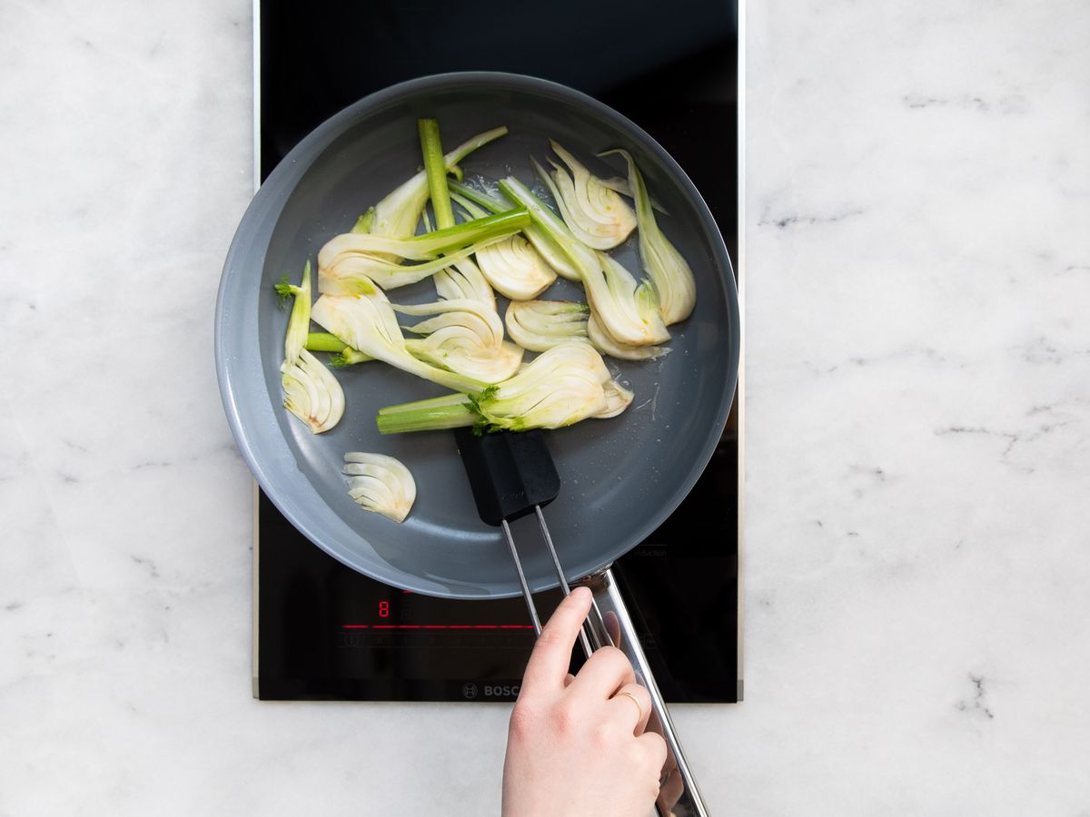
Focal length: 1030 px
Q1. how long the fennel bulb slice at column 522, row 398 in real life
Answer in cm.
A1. Roughly 15 centimeters.

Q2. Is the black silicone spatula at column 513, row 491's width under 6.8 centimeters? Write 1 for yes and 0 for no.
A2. 1

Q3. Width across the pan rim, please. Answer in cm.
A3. Approximately 30 centimeters.

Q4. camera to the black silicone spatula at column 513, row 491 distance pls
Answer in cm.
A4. It's 60 centimeters away.

